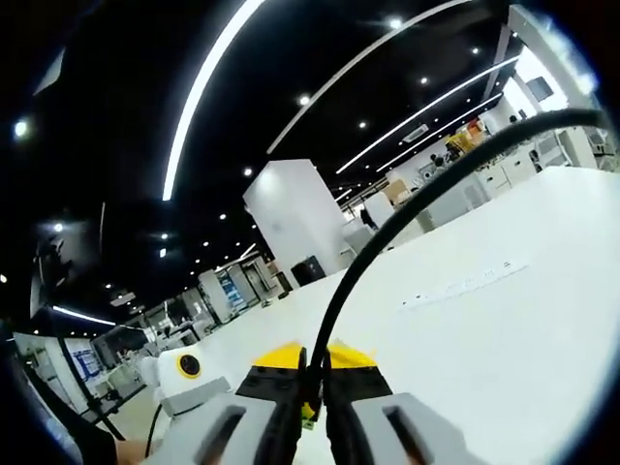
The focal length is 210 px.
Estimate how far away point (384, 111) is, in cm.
340.3
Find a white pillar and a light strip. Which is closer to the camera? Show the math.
White pillar: pixel (295, 212), depth ≈ 292.9 cm
Light strip: pixel (356, 159), depth ≈ 463.8 cm
Compare the depths: 292.9 < 463.8
Answer: white pillar
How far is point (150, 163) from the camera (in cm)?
182.5
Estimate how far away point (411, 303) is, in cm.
36.9
